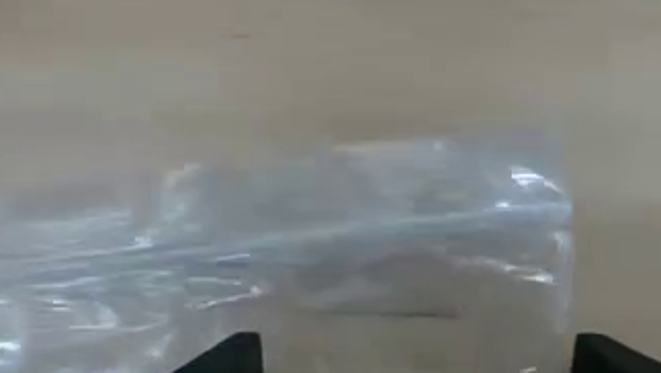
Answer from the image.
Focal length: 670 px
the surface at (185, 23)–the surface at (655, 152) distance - 87 mm
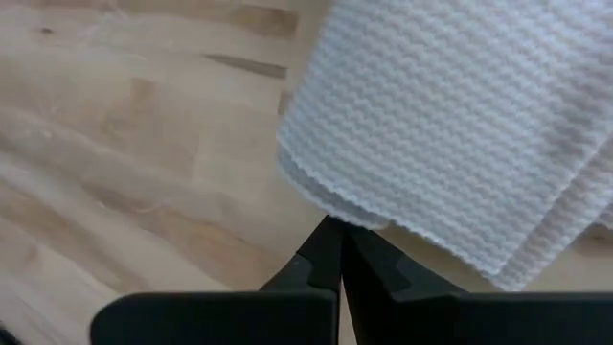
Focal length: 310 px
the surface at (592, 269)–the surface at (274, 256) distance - 119 mm
